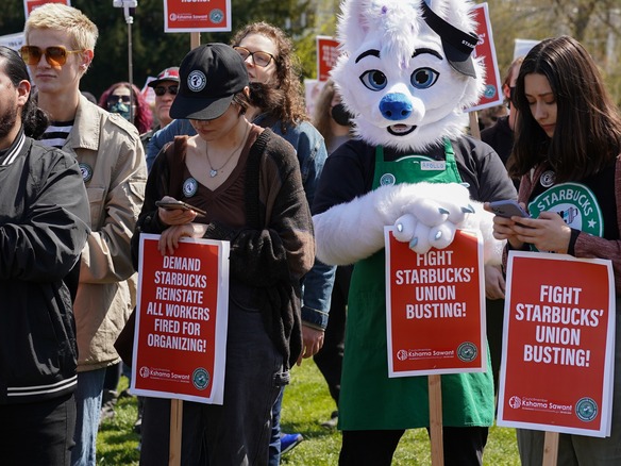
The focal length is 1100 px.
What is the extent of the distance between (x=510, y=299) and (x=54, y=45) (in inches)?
86.9

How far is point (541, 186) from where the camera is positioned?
148 inches

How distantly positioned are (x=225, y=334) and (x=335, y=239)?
0.57 meters

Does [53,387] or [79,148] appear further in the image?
[79,148]

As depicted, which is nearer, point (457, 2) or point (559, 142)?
point (559, 142)

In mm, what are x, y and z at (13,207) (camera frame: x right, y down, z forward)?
(-998, -84, 3677)

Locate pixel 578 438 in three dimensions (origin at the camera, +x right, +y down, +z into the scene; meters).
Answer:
(0.87, 0.67, 3.62)

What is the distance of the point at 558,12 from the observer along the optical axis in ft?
90.0

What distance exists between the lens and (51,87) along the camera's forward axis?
15.0 feet

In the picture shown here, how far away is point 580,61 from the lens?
142 inches

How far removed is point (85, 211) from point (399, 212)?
3.70 ft

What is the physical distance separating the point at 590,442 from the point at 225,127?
1.62 metres

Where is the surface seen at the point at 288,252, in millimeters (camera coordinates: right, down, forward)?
(-75, 68, 3793)

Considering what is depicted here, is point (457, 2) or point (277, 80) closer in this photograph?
point (457, 2)

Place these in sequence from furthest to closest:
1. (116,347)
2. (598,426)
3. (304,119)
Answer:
1. (304,119)
2. (116,347)
3. (598,426)

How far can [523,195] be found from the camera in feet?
12.6

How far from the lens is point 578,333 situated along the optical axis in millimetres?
3591

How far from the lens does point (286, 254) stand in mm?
3787

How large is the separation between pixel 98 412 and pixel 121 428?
2678 millimetres

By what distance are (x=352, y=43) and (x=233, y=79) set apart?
0.66 m

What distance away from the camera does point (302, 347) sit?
4084mm

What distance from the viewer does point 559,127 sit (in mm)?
3586

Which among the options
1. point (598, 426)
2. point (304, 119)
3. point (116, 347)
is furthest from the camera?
point (304, 119)
